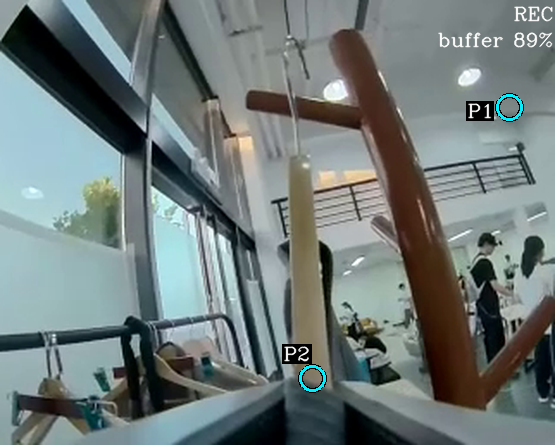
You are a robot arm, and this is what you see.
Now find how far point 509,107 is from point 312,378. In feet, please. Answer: ~23.7 feet.
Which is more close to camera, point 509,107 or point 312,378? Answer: Point 312,378.
